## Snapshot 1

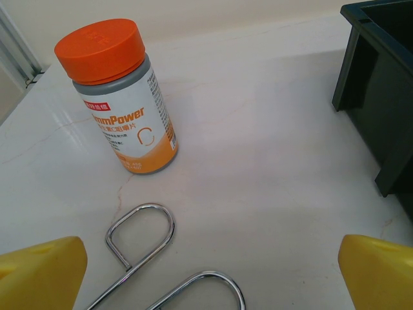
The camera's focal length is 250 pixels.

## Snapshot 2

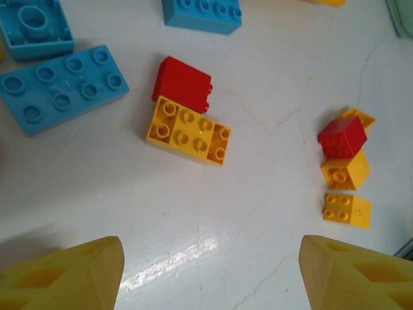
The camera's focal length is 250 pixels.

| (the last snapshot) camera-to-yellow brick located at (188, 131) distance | 18 centimeters |
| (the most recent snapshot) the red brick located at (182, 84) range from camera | 19 centimeters |
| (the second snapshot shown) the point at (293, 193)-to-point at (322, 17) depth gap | 5 centimeters |
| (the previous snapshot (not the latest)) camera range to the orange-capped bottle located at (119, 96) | 16 centimeters |
